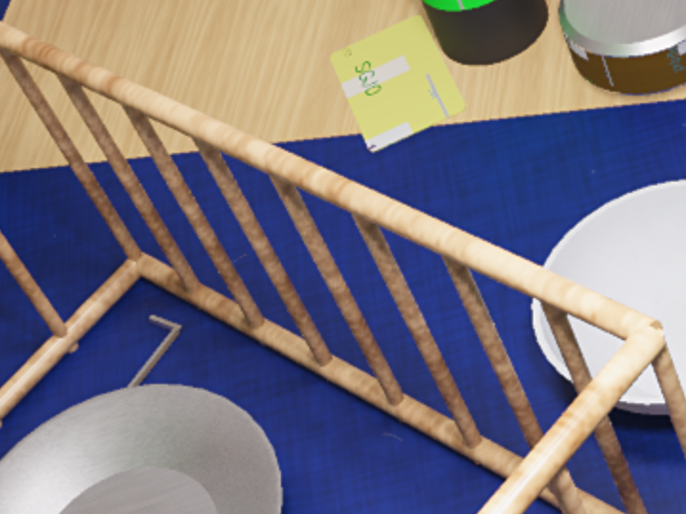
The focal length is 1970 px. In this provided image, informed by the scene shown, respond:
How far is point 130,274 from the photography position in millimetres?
996

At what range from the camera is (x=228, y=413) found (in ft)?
2.95

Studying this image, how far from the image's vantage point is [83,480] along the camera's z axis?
36.26 inches

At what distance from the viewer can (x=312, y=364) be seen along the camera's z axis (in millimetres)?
914

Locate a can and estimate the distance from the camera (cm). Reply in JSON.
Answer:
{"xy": [650, 14], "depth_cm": 95.4}

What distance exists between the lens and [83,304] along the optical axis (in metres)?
0.99
